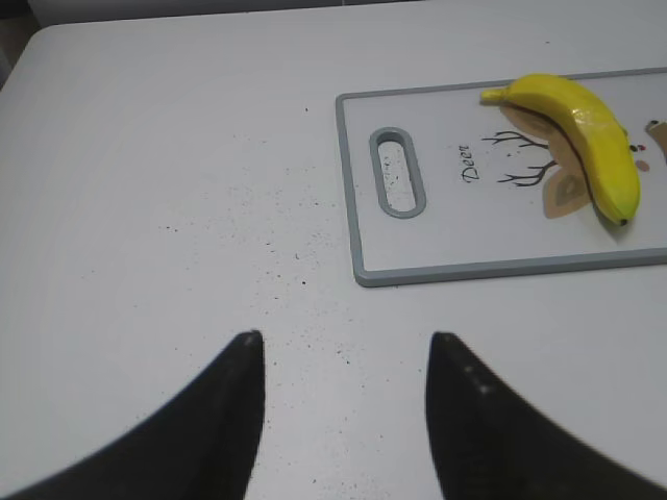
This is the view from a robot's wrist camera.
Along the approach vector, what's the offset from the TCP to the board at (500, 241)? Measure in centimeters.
26.7 cm
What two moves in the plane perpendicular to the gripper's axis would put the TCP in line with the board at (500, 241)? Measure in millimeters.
right 123 mm and down 70 mm
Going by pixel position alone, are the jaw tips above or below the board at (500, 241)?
below
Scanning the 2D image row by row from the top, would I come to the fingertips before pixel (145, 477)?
yes
